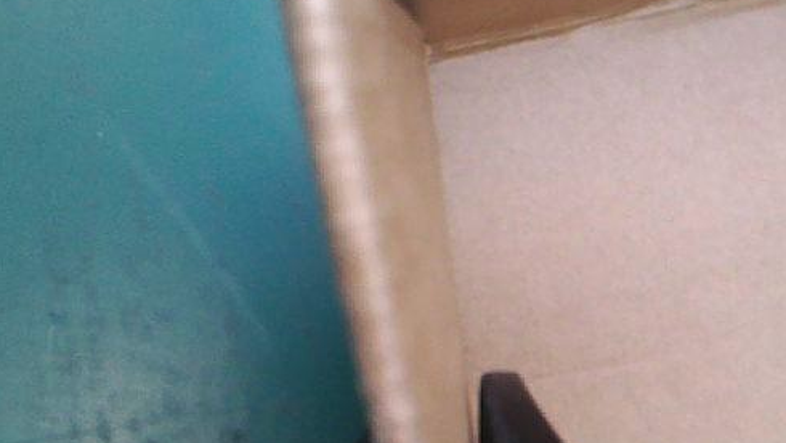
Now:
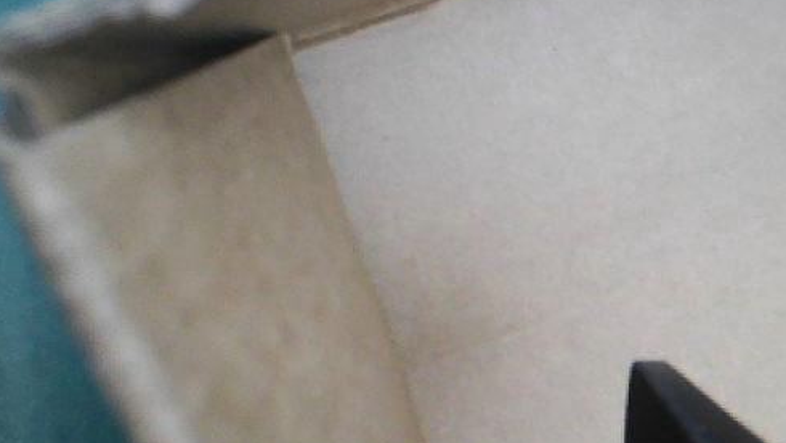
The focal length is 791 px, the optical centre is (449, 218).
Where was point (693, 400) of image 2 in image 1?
on the gripper
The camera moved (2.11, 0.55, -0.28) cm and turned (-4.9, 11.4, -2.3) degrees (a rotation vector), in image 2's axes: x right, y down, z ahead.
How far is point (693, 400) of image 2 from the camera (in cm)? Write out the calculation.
In image 1: it moves with the camera, so can't triangulate
Depth by eye ≈ 10.2 cm
